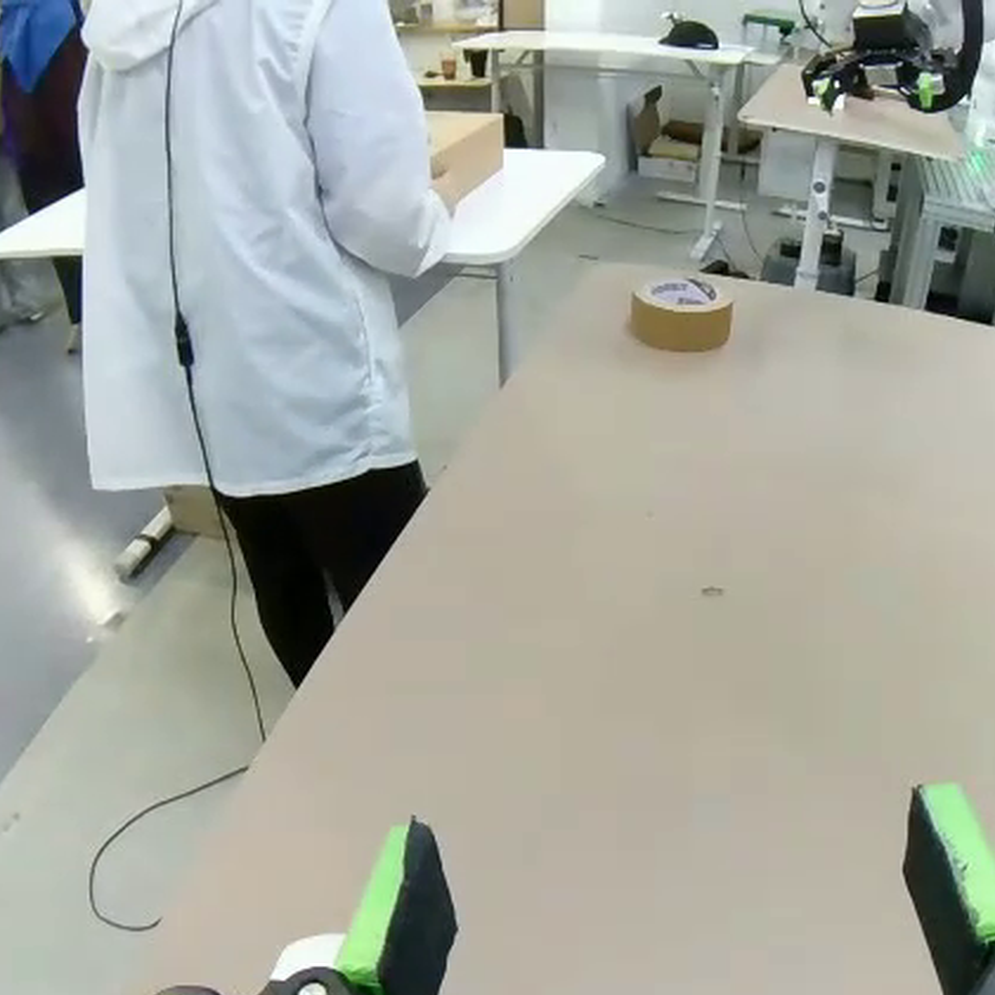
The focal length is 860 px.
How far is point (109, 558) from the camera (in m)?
1.94
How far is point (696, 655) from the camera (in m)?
0.56
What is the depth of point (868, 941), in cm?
41.4
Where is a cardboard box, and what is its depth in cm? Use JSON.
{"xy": [466, 140], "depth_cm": 122.1}
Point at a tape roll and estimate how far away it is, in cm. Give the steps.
Position in the image: (681, 313)
Edge pixels: (632, 314), (731, 314)
Size in pixels = 731 − 632 = 99 px
Actual size ≈ 10.5 cm
Distance from the camera = focal length × actual size ÷ size in pixels = 860 × 10.5 ÷ 99 = 91.2 cm
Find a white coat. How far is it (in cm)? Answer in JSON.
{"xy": [298, 128], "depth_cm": 66.9}
